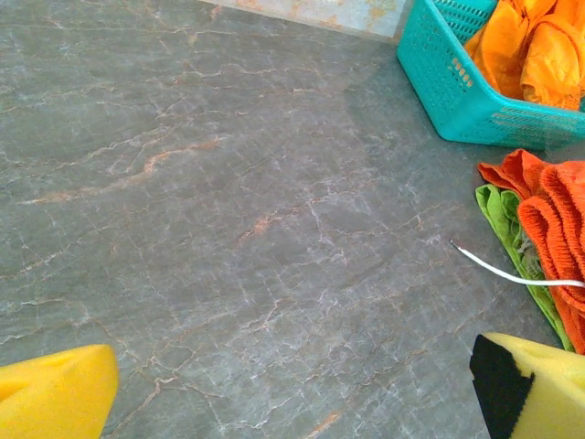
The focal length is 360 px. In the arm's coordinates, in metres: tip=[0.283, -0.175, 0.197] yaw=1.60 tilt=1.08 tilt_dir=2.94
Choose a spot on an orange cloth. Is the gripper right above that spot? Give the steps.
Orange cloth: at (551, 189)
Spot straight below the gripper: (185, 413)
Gap right in the image ≈ 0.364 m
Gap up in the image ≈ 0.232 m
Image right, in the arm's axes = (cos(yaw), sin(yaw)) = (cos(1.60), sin(1.60)) = (-0.029, 1.000)
Image up, in the arm's axes = (-sin(yaw), cos(yaw)) = (-1.000, -0.029)
Move = gap right × image right + gap up × image up = 0.364 × (-0.029, 1.000) + 0.232 × (-1.000, -0.029) = (-0.243, 0.357) m
Target = tip + move = (0.283, -0.175) + (-0.243, 0.357) = (0.040, 0.182) m
Length of the move = √((-0.243)² + 0.357²) = 0.432 m
Lined up (within 0.02 m)? 0.432 ≥ 0.02, so no
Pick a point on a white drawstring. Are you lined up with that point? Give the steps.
White drawstring: at (470, 255)
Spot straight below the gripper: (185, 413)
Gap right in the image ≈ 0.296 m
Gap up in the image ≈ 0.171 m
Image right, in the arm's axes = (cos(yaw), sin(yaw)) = (cos(1.60), sin(1.60)) = (-0.029, 1.000)
Image up, in the arm's axes = (-sin(yaw), cos(yaw)) = (-1.000, -0.029)
Move = gap right × image right + gap up × image up = 0.296 × (-0.029, 1.000) + 0.171 × (-1.000, -0.029) = (-0.180, 0.291) m
Target = tip + move = (0.283, -0.175) + (-0.180, 0.291) = (0.103, 0.116) m
Length of the move = √((-0.180)² + 0.291²) = 0.342 m
Lined up (within 0.02 m)? 0.342 ≥ 0.02, so no
